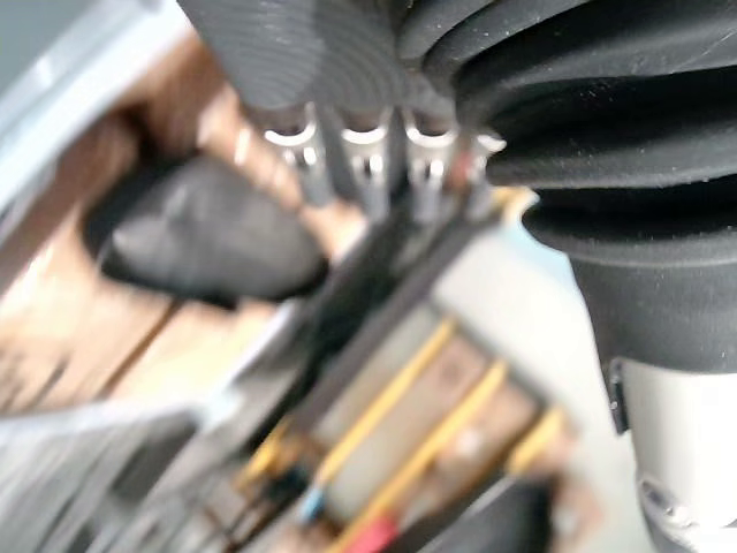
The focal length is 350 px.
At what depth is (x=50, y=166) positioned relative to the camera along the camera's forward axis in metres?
0.230

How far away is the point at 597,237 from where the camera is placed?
68 millimetres

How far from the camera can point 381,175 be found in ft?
0.379

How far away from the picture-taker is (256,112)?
92mm

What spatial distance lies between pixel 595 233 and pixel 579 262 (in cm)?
1.7

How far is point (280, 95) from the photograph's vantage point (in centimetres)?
8.2

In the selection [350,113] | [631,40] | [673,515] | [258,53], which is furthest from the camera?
[673,515]

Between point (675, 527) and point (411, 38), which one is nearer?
point (411, 38)

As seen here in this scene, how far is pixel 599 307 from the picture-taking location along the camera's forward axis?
0.091m

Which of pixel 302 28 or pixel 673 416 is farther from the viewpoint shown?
pixel 673 416

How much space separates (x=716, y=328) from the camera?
0.281 ft

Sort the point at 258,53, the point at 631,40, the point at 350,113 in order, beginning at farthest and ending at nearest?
the point at 350,113 > the point at 258,53 > the point at 631,40

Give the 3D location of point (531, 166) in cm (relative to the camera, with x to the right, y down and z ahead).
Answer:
(2.9, -2.3, 6.7)

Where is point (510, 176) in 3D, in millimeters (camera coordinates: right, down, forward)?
(27, -23, 73)

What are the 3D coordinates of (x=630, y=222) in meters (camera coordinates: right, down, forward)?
(0.046, -0.012, 0.065)

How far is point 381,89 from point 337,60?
0.013 meters

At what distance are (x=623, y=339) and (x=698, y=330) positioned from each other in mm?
18

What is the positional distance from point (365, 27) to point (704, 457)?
0.521ft

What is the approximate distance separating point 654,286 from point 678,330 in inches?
1.01

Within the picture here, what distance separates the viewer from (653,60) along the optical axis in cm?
4.7

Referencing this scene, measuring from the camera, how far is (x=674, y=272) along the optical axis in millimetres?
68

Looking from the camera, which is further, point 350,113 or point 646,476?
point 646,476

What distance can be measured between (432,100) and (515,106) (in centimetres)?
2.9
